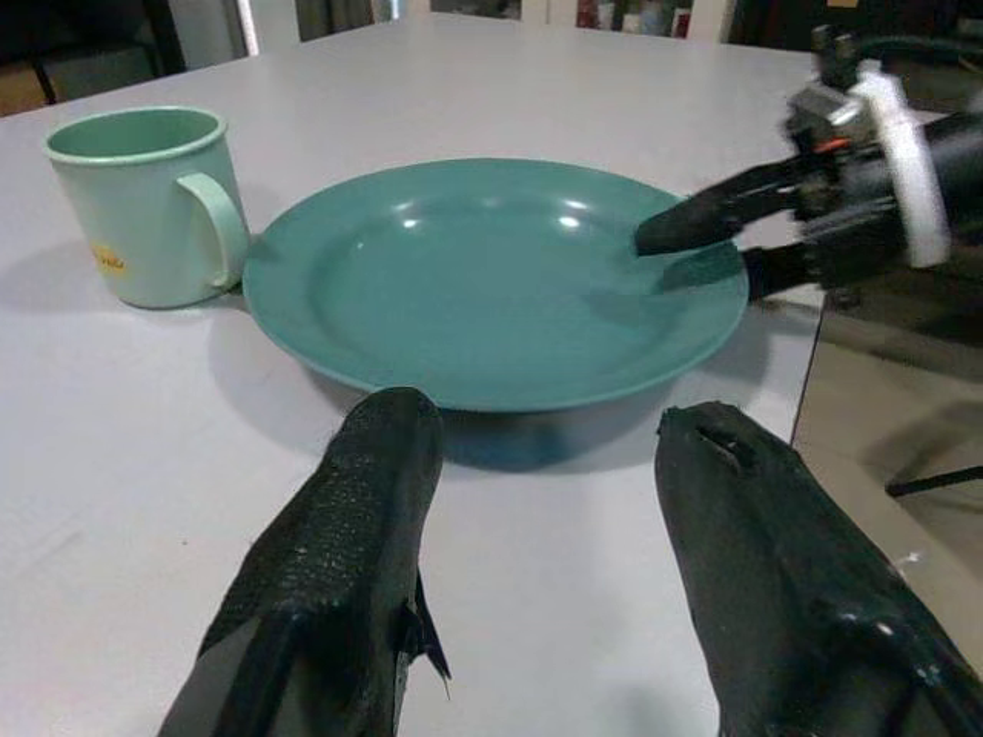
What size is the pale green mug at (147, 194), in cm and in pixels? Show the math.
True span ≈ 10.5 cm
Opposite edges: (130, 110), (170, 305)
Span in pixels = √((170 - 130)² + (305 - 110)²) = 199 px
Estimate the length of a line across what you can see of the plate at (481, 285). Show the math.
True span ≈ 21.9 cm
Opposite edges: (244, 285), (747, 285)
Span in pixels = 747 - 244 = 503 px
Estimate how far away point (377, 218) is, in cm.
35.1
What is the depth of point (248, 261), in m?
0.29
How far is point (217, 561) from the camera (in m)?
0.20
